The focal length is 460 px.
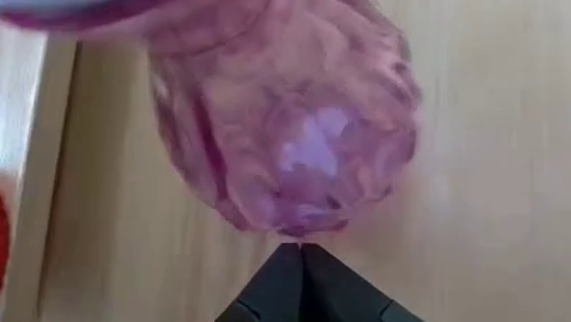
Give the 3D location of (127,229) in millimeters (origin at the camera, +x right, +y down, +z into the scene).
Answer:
(-54, 23, 151)

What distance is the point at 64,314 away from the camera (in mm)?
149

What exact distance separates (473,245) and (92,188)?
12.5cm

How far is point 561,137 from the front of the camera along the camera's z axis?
13.0cm

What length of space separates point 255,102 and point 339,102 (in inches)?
0.72

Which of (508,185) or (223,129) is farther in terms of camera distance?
(508,185)

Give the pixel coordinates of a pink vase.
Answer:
(288, 110)

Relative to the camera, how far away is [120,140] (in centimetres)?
16.0

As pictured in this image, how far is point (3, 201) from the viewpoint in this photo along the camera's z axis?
13.2 centimetres

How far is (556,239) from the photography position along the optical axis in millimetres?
124

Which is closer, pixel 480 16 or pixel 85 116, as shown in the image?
pixel 480 16

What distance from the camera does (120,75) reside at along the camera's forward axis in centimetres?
16.6

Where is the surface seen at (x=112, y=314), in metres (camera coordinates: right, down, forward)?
(-0.058, 0.051, 0.146)

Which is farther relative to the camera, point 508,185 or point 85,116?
point 85,116

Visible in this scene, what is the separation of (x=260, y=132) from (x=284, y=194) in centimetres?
1.4

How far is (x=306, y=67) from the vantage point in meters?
0.096

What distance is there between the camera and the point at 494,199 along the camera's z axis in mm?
130
